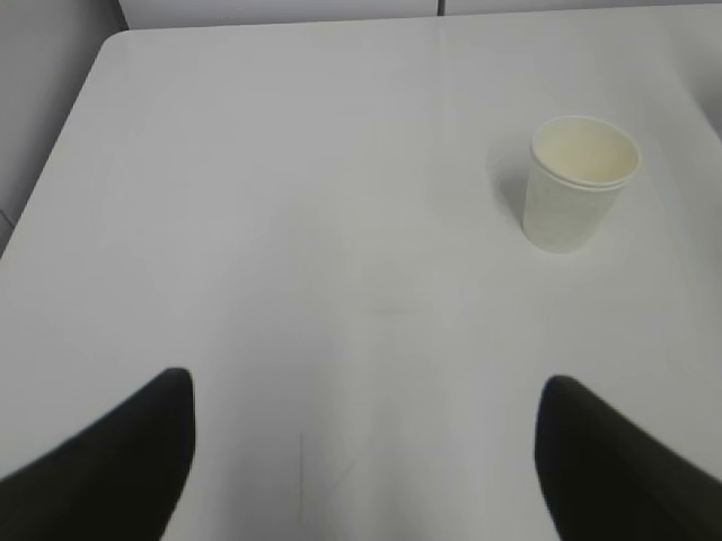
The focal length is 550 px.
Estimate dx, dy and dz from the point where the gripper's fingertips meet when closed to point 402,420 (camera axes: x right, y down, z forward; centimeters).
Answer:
(2.3, 7.4, 22.8)

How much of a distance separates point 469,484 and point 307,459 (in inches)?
3.79

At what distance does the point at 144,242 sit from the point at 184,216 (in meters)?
0.039

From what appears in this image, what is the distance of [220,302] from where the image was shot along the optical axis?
1.353ft

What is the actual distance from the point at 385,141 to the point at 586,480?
1.505 feet

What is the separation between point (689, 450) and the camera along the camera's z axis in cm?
33.1

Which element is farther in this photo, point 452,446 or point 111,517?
point 452,446

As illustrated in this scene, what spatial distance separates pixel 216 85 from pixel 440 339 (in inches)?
15.32

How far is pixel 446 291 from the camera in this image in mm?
413

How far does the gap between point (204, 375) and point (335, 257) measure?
13.2cm

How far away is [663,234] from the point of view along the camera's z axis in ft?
1.453

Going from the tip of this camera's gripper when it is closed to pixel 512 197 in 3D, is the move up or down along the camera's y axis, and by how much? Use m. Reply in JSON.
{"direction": "up", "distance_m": 0.078}

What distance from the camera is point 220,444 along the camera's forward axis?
0.342m

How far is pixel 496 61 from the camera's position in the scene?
0.620 meters

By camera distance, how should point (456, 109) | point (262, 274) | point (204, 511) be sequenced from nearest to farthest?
1. point (204, 511)
2. point (262, 274)
3. point (456, 109)

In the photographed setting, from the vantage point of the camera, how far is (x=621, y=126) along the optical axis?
0.535 metres

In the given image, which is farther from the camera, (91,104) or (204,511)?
(91,104)

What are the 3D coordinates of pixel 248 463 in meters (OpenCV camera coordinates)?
(-0.067, 0.127, 0.334)

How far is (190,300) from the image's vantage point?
1.361 ft

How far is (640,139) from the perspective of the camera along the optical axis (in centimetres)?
52.3

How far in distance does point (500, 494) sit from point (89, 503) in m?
0.287

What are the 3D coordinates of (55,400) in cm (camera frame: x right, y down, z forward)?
(-19.8, 9.7, 36.4)

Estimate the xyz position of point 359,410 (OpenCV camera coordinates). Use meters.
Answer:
(-0.001, 0.101, 0.353)

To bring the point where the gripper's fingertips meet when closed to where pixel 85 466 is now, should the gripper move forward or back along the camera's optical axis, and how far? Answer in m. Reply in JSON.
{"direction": "back", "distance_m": 0.040}

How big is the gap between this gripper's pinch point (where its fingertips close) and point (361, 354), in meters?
0.262

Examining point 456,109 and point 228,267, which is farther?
point 456,109

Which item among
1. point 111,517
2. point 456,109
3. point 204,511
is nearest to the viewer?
point 111,517
